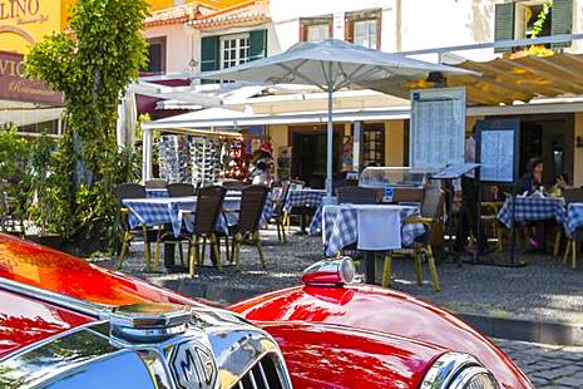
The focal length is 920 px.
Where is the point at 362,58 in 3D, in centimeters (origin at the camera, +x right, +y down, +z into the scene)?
(88, -171, 1205)

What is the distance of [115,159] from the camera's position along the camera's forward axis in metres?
11.5

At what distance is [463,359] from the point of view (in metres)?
2.10

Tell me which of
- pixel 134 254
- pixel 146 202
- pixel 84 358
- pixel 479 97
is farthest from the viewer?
pixel 479 97

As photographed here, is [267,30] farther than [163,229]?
Yes

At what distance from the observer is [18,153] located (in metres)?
11.6

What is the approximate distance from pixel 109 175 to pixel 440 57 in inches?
255

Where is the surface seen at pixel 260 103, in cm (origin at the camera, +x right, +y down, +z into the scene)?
(-67, -186, 1914)

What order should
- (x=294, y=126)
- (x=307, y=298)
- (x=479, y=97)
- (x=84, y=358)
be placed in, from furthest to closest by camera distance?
(x=294, y=126) → (x=479, y=97) → (x=307, y=298) → (x=84, y=358)

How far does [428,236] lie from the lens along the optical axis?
33.0 feet

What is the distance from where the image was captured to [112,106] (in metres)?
11.5

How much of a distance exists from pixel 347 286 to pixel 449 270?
885 centimetres

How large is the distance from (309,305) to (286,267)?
28.3ft

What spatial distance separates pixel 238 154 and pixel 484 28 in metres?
7.32

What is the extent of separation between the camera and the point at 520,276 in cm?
1091

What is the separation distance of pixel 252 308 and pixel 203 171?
24.5 meters

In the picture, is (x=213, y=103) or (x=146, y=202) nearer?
(x=146, y=202)

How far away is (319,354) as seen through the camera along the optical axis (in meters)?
2.20

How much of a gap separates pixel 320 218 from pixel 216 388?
9.31 m

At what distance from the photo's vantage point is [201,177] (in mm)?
25158

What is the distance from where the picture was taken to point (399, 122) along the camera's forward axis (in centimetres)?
2242

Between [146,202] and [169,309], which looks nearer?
[169,309]

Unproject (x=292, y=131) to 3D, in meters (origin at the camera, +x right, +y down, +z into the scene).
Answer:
(0.00, -1.63, 24.28)
